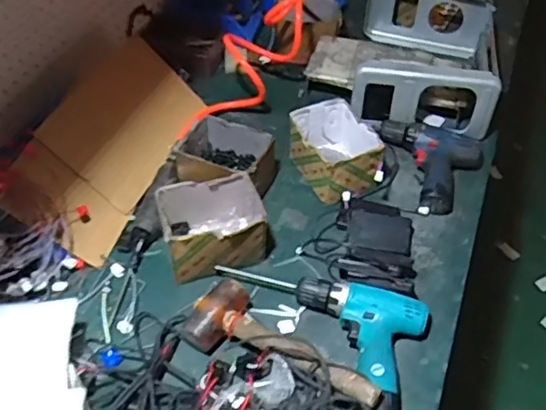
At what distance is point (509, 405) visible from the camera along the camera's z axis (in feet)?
5.300

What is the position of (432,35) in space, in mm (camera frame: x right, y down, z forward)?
(356, -376, 1338)

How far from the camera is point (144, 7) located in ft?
4.131

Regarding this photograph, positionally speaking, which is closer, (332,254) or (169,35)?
(332,254)

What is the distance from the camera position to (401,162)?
3.576 feet

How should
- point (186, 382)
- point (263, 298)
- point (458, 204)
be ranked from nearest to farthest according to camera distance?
point (186, 382) → point (263, 298) → point (458, 204)

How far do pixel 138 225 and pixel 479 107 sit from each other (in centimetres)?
62.9

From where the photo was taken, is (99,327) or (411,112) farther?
(411,112)

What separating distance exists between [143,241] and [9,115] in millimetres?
294

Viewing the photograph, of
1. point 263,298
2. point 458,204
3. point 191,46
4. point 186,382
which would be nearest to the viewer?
point 186,382

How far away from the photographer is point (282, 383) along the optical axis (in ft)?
2.467

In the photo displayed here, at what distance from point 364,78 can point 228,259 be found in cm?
41.8

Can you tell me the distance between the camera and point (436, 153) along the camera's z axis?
1049mm

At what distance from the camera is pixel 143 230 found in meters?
0.947

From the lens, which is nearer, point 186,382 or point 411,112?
point 186,382

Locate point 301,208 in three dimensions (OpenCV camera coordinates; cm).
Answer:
(4.9, 0.6, 103.9)

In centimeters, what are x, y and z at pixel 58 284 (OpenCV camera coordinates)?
(-30.4, 11.3, 89.9)

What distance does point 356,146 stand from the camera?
1047 millimetres

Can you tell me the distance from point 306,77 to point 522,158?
1.228 meters

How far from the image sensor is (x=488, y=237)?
1939mm

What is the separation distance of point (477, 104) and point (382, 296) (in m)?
0.440

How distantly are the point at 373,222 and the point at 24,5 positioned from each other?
2.053ft

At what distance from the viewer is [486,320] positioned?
170.5cm
